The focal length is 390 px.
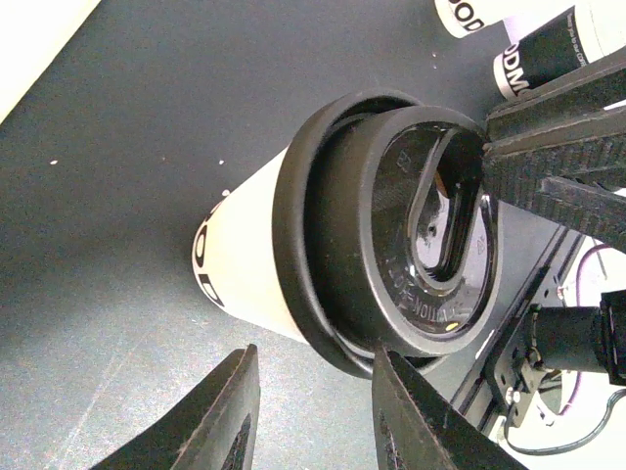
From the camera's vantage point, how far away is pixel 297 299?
88 mm

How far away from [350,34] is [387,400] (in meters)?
0.296

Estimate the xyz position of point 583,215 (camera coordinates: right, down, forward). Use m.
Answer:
(0.071, -0.006, 0.101)

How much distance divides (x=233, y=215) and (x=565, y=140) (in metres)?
0.099

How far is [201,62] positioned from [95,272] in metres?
0.128

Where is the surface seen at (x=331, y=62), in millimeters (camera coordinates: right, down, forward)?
(12, -129, 282)

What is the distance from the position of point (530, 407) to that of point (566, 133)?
38.7cm

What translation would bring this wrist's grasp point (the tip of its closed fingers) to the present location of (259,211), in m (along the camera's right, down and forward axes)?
(-0.016, -0.040, 0.014)

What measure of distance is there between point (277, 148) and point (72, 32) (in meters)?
0.115

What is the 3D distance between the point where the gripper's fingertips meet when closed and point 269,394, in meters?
0.127

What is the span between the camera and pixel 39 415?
5.74 inches

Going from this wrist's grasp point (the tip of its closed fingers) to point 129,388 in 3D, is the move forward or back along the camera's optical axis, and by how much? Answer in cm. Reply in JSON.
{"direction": "forward", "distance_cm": 7.1}

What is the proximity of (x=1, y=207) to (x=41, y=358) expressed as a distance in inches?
2.42

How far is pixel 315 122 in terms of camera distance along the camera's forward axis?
98 millimetres

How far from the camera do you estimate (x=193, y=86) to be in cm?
20.9

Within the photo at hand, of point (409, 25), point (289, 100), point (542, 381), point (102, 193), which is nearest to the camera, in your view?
point (102, 193)

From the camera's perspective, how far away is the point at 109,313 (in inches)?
6.54

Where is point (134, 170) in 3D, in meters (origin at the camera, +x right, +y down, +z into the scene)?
(-0.086, -0.032, 0.182)

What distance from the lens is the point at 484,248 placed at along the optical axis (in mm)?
122

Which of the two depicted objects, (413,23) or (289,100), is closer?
(289,100)

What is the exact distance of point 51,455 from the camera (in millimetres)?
146

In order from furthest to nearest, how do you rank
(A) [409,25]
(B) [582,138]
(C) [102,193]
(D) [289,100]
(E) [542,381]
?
(E) [542,381]
(A) [409,25]
(D) [289,100]
(C) [102,193]
(B) [582,138]

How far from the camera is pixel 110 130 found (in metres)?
0.178

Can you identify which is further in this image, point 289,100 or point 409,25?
point 409,25

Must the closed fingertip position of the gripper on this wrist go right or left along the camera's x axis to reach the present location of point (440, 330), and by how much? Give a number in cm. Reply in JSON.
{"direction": "right", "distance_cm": 3.3}

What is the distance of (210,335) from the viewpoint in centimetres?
19.3

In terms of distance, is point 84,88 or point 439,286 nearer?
point 439,286
